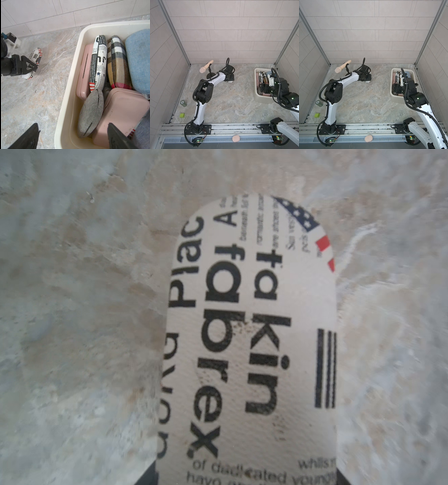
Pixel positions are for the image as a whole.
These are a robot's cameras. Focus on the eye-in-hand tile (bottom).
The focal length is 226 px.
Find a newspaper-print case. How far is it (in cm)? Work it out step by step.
Pixel: (249, 350)
Opposite edges: (162, 360), (336, 360)
Span in the image = 336 − 162 = 174 px
Real span ≈ 5.1 cm
Distance from the camera = focal length × real span / span in the image = 226 × 5.1 / 174 = 6.6 cm
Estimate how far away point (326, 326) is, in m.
0.067
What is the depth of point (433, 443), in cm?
18.4
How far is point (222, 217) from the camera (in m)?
0.071
